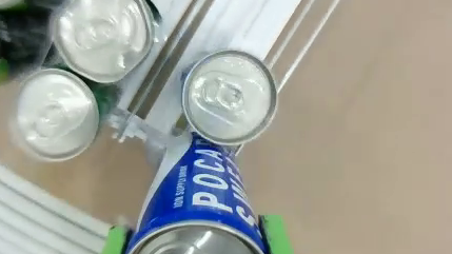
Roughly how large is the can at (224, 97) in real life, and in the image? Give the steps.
Real size ≈ 5.1 cm
Endpoints: (181, 97), (276, 97)
Size in the image = 276 − 181 = 95 px
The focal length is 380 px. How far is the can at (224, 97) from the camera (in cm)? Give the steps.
Depth = focal length × real size / size in the image = 380 × 5.1 / 95 = 20.4 cm
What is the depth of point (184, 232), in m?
0.110
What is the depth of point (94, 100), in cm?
19.2
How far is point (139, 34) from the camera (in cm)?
18.5
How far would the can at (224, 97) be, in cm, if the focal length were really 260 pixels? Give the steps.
Depth = focal length × real size / size in the image = 260 × 5.1 / 95 = 14.0 cm
